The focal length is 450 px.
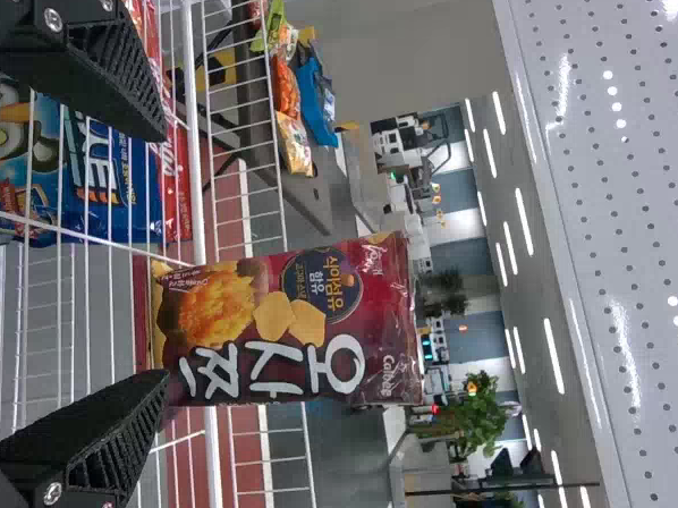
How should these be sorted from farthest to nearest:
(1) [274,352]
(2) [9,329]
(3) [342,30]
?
(3) [342,30] > (2) [9,329] > (1) [274,352]

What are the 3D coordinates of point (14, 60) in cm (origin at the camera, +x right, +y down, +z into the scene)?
(-7.7, -4.6, 10.7)

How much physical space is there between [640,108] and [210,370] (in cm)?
43.4

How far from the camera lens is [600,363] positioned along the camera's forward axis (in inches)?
14.11

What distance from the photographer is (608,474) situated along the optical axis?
0.344 meters

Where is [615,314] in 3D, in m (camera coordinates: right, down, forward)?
(0.228, 0.050, 0.362)

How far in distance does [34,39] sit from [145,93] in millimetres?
38

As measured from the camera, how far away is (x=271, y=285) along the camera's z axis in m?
0.383

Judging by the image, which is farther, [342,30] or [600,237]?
[342,30]

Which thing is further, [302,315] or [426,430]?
[426,430]

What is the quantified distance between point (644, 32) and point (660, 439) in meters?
0.350

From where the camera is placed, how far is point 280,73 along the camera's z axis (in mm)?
1347

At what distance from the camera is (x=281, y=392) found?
0.374 m

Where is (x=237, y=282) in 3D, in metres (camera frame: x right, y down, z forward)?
(-0.086, 0.025, 0.383)

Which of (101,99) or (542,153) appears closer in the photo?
(101,99)

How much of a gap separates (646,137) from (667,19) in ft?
0.365

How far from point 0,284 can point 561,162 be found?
0.630m

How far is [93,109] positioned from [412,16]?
1948 mm

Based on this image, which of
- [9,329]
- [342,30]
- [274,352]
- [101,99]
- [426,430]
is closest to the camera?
[101,99]

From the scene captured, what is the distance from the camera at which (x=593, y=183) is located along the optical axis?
0.385 metres

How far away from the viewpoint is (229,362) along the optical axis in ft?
1.200

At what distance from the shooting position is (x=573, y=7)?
0.413 m

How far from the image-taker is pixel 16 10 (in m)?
0.091
